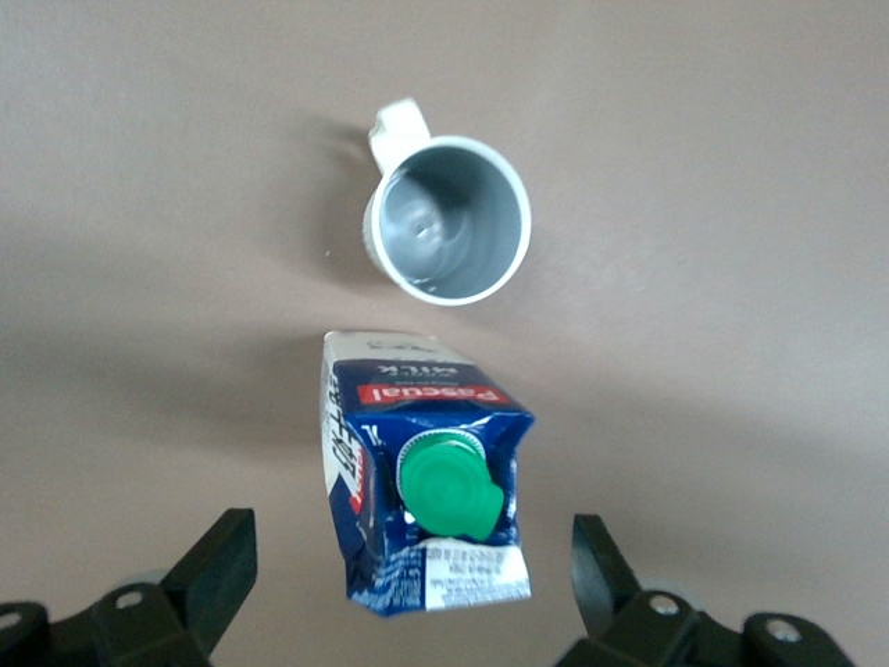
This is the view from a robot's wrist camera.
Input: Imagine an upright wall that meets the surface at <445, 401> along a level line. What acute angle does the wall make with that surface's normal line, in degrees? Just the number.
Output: 88
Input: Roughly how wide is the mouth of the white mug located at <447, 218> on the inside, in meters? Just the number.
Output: 0.075
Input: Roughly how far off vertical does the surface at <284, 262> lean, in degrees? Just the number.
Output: 90
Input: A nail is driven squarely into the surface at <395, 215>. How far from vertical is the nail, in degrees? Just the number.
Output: 5
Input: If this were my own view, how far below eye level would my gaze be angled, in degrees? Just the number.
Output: 75
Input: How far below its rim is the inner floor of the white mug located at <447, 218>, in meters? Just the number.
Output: 0.096
